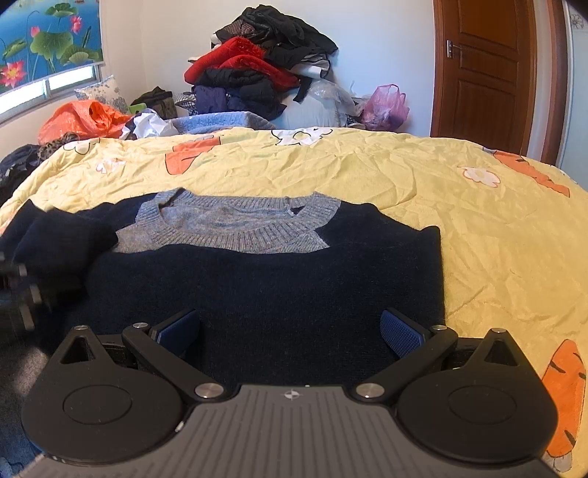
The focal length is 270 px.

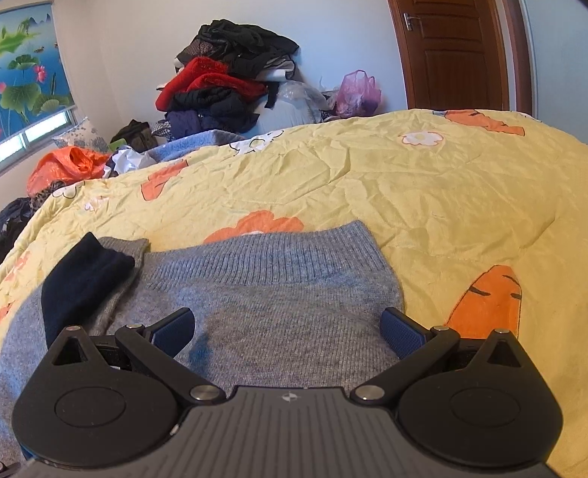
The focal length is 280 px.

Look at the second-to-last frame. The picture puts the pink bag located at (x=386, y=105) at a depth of 153.4 centimetres.
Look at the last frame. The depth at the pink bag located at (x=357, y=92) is 162.4 centimetres.
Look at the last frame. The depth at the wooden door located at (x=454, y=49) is 147.5 centimetres.
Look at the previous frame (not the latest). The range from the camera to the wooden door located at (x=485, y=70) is 132.0 centimetres.
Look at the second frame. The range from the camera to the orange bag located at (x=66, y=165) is 72.4 centimetres.
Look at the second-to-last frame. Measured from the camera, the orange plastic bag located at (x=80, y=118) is 64.0 centimetres away.
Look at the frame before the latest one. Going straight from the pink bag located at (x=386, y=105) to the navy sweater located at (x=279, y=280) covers 176.9 centimetres.
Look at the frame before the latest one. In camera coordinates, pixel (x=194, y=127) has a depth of 69.7 centimetres.
